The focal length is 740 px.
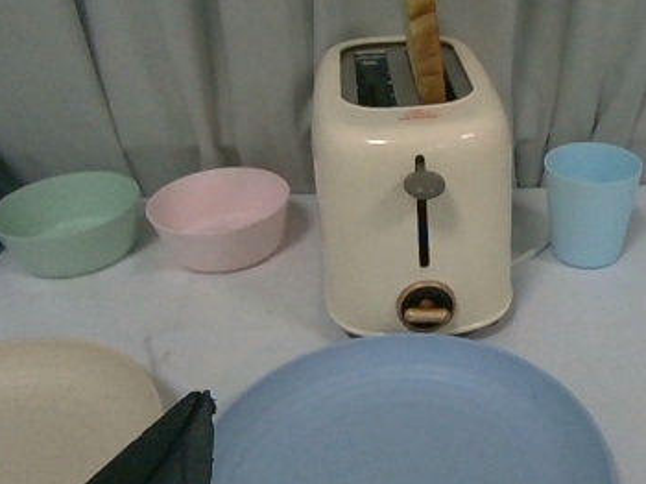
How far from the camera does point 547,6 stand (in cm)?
59.4

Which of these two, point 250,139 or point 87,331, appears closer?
point 87,331

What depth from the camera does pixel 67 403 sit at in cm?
50.2

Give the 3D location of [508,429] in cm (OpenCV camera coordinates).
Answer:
(11.3, 11.4, 43.8)

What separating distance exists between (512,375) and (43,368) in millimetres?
310

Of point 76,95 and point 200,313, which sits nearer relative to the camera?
point 200,313

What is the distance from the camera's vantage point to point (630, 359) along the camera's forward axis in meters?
0.486

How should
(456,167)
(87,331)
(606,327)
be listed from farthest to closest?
1. (87,331)
2. (606,327)
3. (456,167)

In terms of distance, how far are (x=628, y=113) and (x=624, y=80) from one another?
0.112 ft

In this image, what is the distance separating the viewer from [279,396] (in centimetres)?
47.2

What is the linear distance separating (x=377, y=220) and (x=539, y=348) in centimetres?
15.4

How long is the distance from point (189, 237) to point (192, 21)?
0.183 meters

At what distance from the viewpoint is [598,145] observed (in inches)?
23.28

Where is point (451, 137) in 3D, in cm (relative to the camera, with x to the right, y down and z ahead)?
(7.9, -6.4, 44.1)

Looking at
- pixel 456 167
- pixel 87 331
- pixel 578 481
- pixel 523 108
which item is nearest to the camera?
pixel 578 481

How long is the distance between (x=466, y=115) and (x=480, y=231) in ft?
0.250

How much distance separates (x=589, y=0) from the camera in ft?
1.879

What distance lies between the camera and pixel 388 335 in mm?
491

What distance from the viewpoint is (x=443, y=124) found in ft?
1.459

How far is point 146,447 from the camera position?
8.9cm

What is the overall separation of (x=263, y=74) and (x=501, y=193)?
0.271 meters

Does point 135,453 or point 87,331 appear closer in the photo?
point 135,453

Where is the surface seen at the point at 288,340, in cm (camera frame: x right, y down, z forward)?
(-2.3, 7.2, 54.7)
